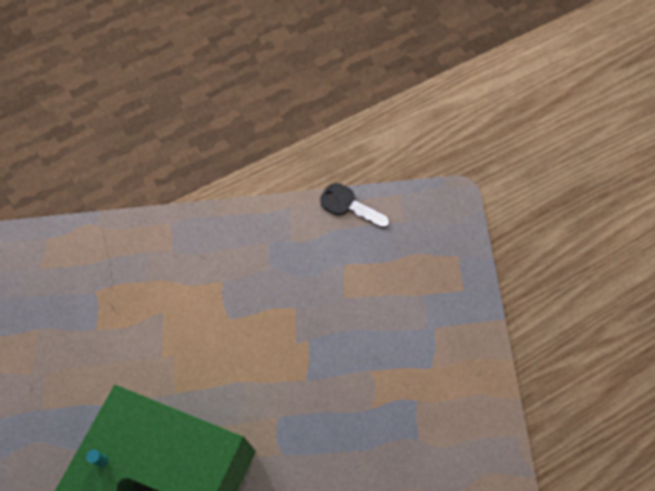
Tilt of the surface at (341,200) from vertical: 90°
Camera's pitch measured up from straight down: 27°
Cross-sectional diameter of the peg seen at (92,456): 0.006 m
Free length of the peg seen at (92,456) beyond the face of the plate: 0.013 m
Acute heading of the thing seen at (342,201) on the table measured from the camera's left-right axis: 32°
